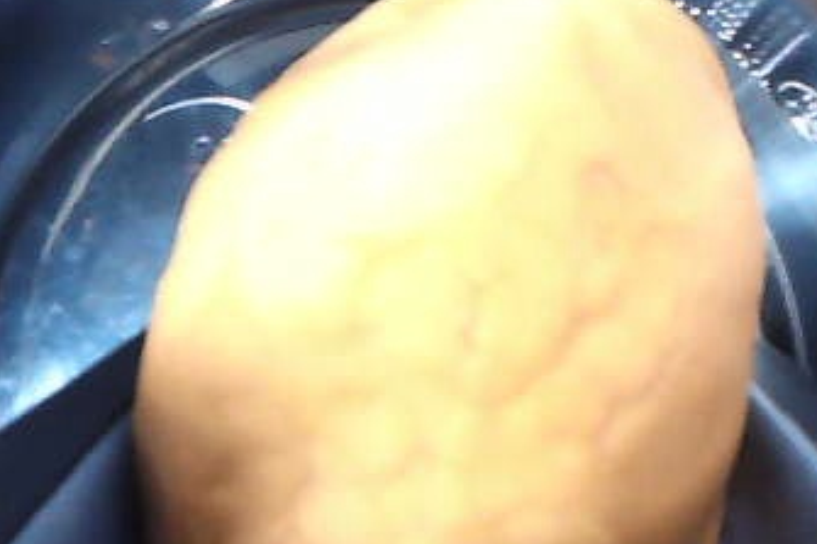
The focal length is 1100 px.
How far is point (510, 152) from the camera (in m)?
0.108
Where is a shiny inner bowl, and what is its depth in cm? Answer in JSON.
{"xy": [13, 150], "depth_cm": 17.9}
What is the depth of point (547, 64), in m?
0.112
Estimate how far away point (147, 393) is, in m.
0.110
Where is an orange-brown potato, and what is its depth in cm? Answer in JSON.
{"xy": [462, 318], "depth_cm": 10.4}
